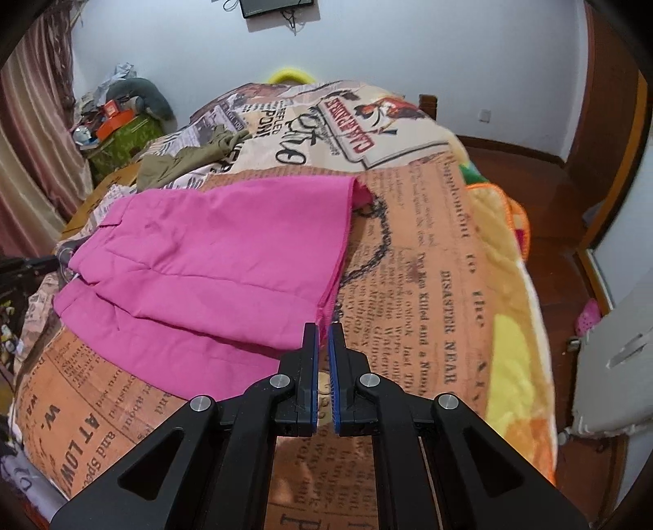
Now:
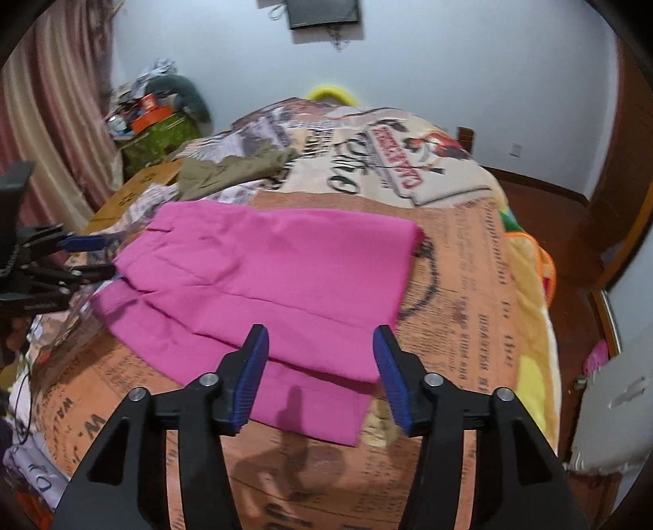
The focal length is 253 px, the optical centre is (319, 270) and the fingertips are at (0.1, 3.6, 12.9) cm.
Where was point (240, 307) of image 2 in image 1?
[176, 286]
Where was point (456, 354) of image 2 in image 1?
[413, 316]
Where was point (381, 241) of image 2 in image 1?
[317, 202]
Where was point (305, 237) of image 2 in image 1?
[242, 210]
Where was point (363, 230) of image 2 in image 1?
[297, 194]
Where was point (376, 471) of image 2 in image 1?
[314, 455]
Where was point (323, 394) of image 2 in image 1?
[252, 368]
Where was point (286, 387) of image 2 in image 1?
[214, 362]
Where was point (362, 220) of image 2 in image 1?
[299, 184]
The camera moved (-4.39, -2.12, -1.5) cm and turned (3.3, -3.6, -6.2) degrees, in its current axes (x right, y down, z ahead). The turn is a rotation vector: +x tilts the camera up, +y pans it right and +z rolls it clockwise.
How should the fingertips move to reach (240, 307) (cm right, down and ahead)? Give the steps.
In image 1: (176, 286)
Lens distortion: too large to triangulate
Depth by eye ≈ 22.1 cm
Right of the camera ≈ -7.2 cm
Down from the camera ≈ 3.4 cm
From the fingertips = (right, down, depth) - fingertips = (-7.2, 3.4, 22.1) - (0.1, 3.6, 12.9) = (-7.3, -0.2, 9.2) cm
Between the fingers? no
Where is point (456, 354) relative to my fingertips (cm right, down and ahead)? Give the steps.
In image 1: (413, 316)
Lens distortion: too large to triangulate
Depth by eye ≈ 20.6 cm
Right of the camera ≈ 13.0 cm
Down from the camera ≈ 8.0 cm
From the fingertips = (right, down, depth) - fingertips = (13.0, 8.0, 20.6) - (0.1, 3.6, 12.9) = (12.9, 4.4, 7.7) cm
Between the fingers? no
